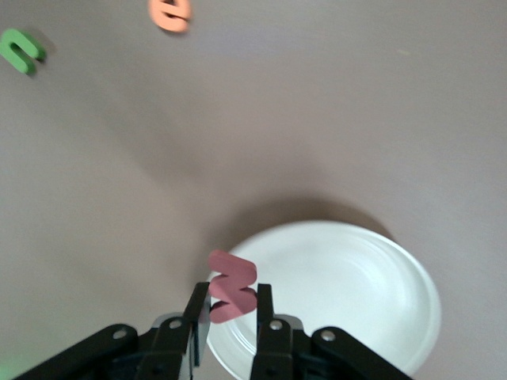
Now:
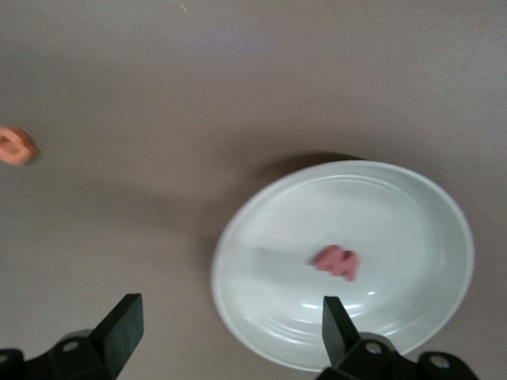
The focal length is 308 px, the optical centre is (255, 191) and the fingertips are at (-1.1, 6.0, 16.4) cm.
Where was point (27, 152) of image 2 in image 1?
[180, 24]
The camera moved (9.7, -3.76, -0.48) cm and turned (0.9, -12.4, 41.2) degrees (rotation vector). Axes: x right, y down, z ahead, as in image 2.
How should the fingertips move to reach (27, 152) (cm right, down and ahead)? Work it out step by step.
Match in image 1: (180, 24)
Lens distortion: small
Corrected for the turn = (180, 24) rotated by (-0.9, 12.4, -41.2) degrees = (160, 102)
Disparity in x = 160 - 27 = 133 px
Pixels from centre = 160 - 255 = -95 px
Depth = (focal length * move right - pixels from centre * move ahead) / disparity = (308 * 9.7 - (-95) * (-0.48)) / 133 = (2987.6 - 45.6) / 133 = 2942 / 133 = 22.1 cm
Right of the camera: about -16.6 cm
Down from the camera: about -2.8 cm
Offset = (right, down, depth) - fingertips = (-16.6, -2.8, 22.1) - (-1.1, 6.0, 16.4) = (-15.5, -8.8, 5.7) cm
Between the fingers? no
